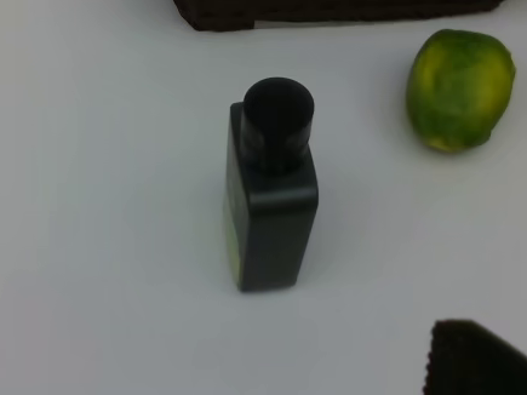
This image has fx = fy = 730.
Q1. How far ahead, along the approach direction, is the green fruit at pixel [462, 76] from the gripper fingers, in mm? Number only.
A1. 321

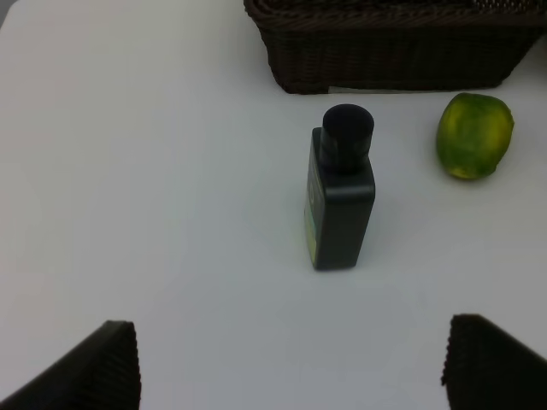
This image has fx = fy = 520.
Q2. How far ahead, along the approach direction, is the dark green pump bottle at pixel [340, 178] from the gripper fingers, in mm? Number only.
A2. 214

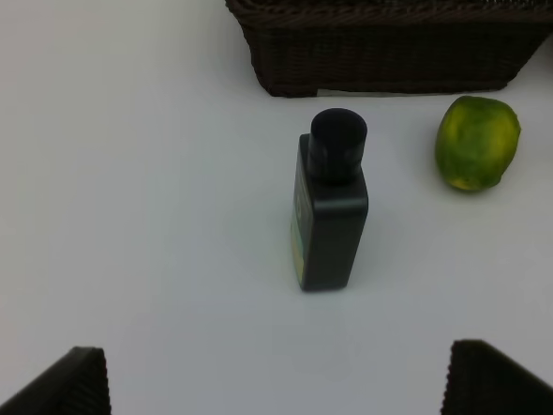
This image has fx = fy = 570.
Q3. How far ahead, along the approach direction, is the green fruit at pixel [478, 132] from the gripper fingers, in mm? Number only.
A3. 324

